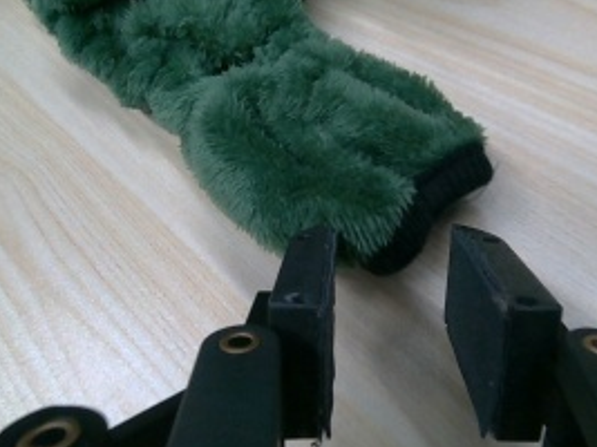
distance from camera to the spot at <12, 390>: 13.9 centimetres.
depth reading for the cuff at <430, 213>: 10.4 centimetres.
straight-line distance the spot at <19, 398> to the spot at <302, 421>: 10.0 centimetres.
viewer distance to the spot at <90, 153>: 17.4 centimetres.
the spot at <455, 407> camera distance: 10.9 centimetres.
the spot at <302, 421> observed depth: 7.4 centimetres.
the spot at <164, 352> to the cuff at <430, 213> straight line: 7.9 centimetres.
